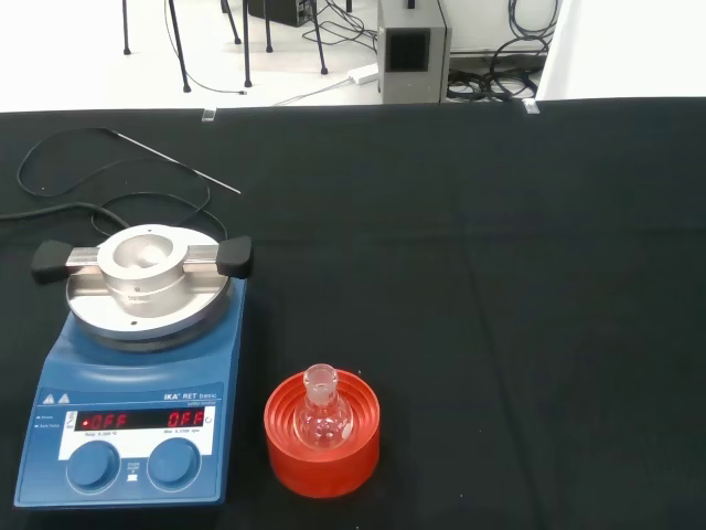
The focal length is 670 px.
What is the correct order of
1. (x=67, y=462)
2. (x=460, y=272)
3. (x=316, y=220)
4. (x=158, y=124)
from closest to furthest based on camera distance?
(x=67, y=462)
(x=460, y=272)
(x=316, y=220)
(x=158, y=124)

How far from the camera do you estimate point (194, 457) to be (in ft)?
1.742

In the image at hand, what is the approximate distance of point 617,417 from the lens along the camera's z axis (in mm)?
611

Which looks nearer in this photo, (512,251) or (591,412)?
(591,412)

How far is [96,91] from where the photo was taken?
2608mm

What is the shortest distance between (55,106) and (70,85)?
17.3 cm

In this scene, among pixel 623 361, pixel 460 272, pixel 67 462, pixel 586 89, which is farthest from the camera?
pixel 586 89

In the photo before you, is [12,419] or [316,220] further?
[316,220]

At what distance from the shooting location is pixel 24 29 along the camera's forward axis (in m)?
3.037

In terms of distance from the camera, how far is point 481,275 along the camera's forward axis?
2.486 ft

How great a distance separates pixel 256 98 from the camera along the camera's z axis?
8.424 feet

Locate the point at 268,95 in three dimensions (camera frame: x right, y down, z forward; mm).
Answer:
(-336, -655, 2593)

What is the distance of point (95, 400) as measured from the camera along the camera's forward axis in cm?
55.7

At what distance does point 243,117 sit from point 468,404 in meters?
0.608

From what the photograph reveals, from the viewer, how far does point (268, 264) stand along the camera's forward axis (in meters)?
0.770

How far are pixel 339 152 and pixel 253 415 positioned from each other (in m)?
0.463

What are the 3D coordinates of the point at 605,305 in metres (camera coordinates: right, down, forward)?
(0.265, 0.042, 0.722)

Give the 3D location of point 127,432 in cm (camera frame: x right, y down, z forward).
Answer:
(-18.3, 13.3, 54.3)

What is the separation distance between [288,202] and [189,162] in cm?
17.0

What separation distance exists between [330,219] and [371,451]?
0.361 meters

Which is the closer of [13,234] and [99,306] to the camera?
[99,306]

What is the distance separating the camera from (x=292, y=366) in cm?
65.5

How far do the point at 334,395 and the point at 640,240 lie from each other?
470mm
